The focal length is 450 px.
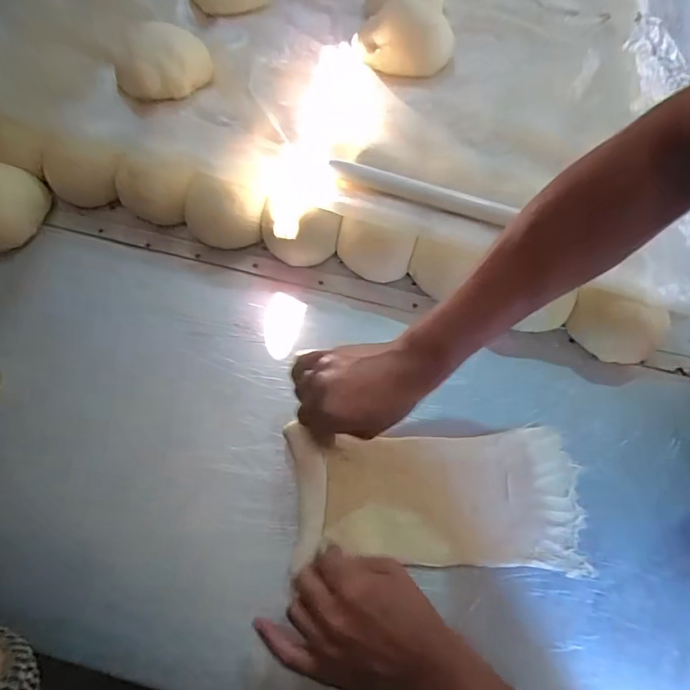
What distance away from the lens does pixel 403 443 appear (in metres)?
0.46

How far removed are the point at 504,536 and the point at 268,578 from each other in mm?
222

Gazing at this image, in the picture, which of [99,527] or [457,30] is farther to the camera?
[457,30]

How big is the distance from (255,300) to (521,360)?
30.9cm

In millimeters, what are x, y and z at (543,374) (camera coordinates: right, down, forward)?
(218, 32, 499)

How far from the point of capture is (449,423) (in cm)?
47.7

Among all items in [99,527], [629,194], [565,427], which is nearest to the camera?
[629,194]

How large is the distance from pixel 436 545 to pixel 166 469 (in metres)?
0.27

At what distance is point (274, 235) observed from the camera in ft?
1.67

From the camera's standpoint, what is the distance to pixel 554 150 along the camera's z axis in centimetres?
53.6

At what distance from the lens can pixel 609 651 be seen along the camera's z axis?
0.40 metres

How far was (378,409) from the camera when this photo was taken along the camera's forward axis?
1.244ft

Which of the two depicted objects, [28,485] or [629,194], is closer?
[629,194]

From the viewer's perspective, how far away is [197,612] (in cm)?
40.1

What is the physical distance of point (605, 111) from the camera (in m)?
0.58

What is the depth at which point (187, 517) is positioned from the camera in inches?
17.24

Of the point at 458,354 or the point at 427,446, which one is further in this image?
the point at 427,446

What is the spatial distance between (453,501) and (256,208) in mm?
375

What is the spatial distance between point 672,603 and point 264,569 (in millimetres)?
378

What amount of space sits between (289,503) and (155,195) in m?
0.38

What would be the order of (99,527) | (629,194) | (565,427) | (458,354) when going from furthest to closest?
(565,427)
(99,527)
(458,354)
(629,194)

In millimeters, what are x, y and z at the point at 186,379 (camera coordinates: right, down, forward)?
(-170, 37, 486)

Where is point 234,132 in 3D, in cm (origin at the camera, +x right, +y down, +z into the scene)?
(-13.3, -25.5, 54.6)
